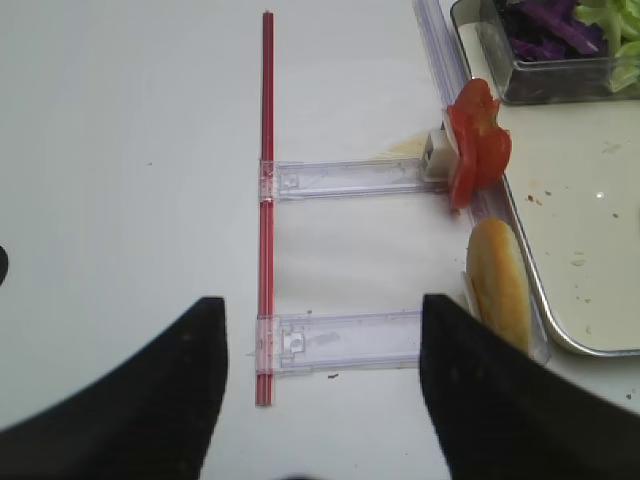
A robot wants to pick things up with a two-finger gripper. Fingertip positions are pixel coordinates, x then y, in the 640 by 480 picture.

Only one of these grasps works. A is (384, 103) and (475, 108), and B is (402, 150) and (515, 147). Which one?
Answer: B

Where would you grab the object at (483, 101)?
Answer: [[403, 143], [519, 156]]

